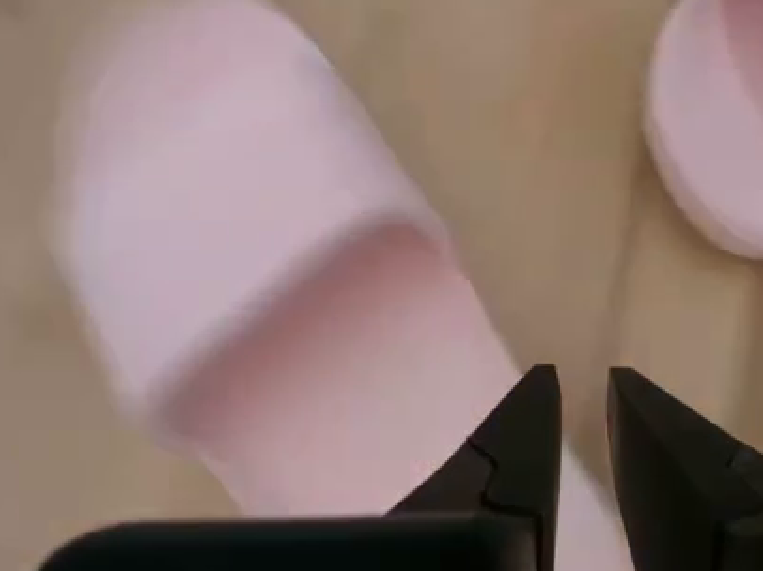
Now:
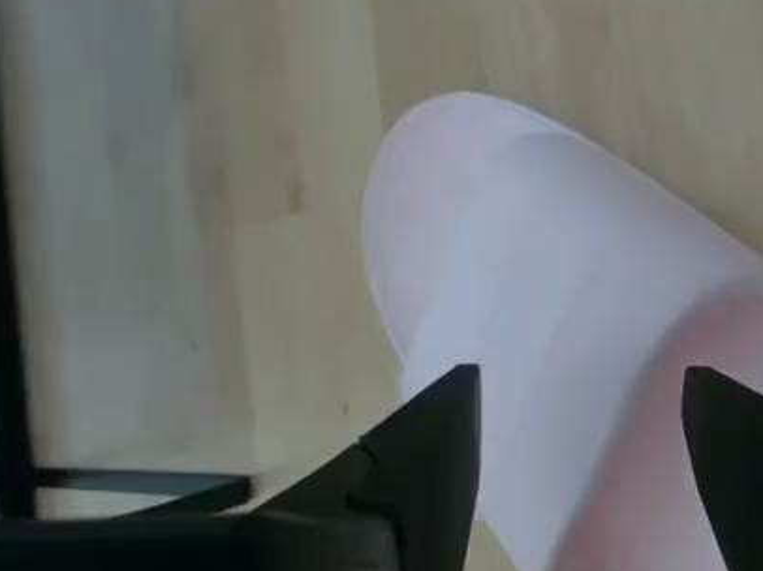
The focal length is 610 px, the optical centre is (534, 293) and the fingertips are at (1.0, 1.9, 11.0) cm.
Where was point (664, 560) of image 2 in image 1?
[266, 460]
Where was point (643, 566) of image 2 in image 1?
[241, 457]
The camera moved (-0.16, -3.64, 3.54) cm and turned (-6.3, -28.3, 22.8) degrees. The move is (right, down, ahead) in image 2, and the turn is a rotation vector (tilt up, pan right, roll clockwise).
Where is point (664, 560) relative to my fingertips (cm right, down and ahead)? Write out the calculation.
Match in image 1: (266, 460)
Lens distortion: small
With the camera's turn undone = (266, 460) rotated by (6.3, 28.3, -22.8) degrees = (643, 408)
Parallax in y = 408 − 560 = -152 px
Pixels from centre = 408 − 293 = 115 px
Depth = (focal length × move down − pixels from centre × move ahead) / parallax = (610 × (-3.64) − 115 × 3.54) / (-152) = (-2220.4 − 407.1) / (-152) = -2627.5 / (-152) = 17.3 cm
Right of the camera = (x − centre x) × depth / focal length = (664 − 534) × 17.3 / 610 = 3.7 cm
Down from the camera = (y − centre y) × depth / focal length = (560 − 293) × 17.3 / 610 = 7.6 cm
Offset = (right, down, depth) − fingertips = (3.7, 7.6, 17.3) − (1.0, 1.9, 11.0) = (2.7, 5.7, 6.3) cm
Between the fingers? no
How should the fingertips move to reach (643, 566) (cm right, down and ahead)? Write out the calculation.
Match in image 1: (241, 457)
Lens distortion: small
With the camera's turn undone = (241, 457) rotated by (6.3, 28.3, -22.8) degrees = (622, 411)
Parallax in y = 411 − 566 = -155 px
Pixels from centre = 411 − 293 = 118 px
Depth = (focal length × move down − pixels from centre × move ahead) / parallax = (610 × (-3.64) − 118 × 3.54) / (-155) = (-2220.4 − 417.72) / (-155) = -2638.12 / (-155) = 17.0 cm
Right of the camera = (x − centre x) × depth / focal length = (643 − 534) × 17.0 / 610 = 3.0 cm
Down from the camera = (y − centre y) × depth / focal length = (566 − 293) × 17.0 / 610 = 7.6 cm
Offset = (right, down, depth) − fingertips = (3.0, 7.6, 17.0) − (1.0, 1.9, 11.0) = (2.0, 5.7, 6.0) cm
Between the fingers? no
